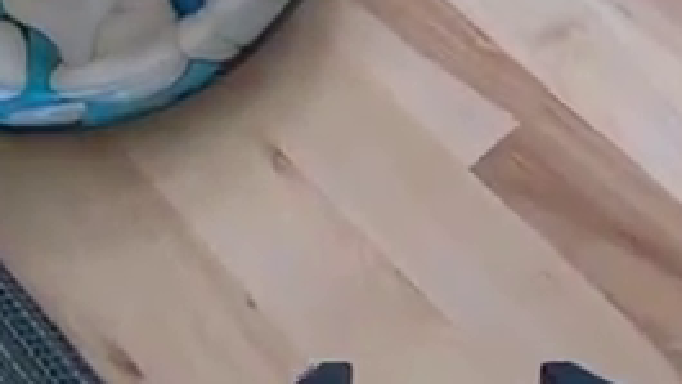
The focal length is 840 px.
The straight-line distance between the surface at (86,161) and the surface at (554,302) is 19.0 centimetres.
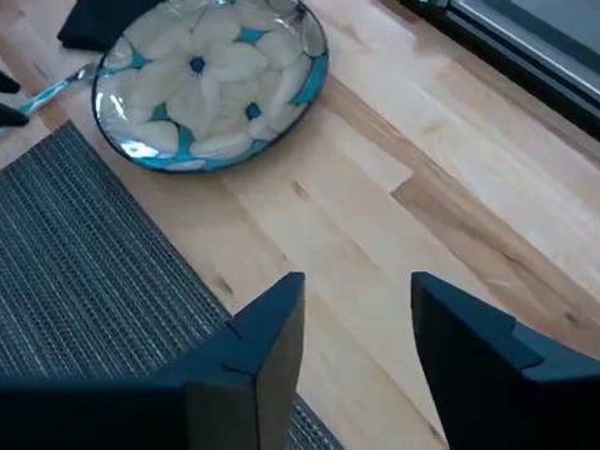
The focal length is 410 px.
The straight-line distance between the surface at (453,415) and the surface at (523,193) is 26.7 centimetres.
